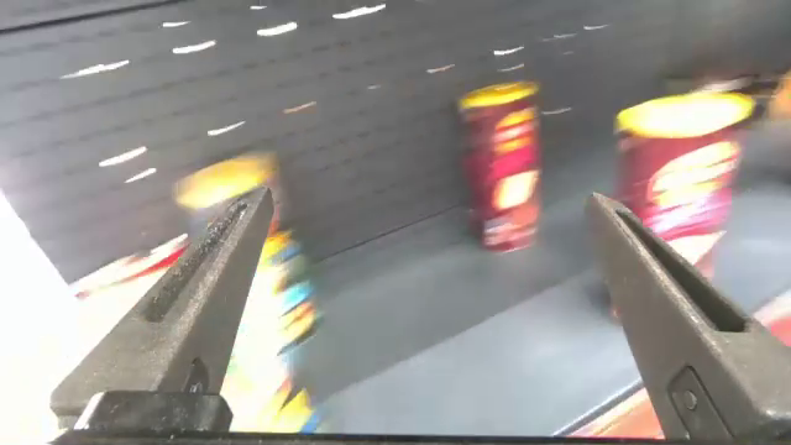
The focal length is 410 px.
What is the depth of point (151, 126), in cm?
36.9
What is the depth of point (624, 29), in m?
0.577
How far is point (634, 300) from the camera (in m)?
0.096
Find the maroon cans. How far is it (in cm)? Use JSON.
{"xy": [502, 167], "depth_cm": 48.3}
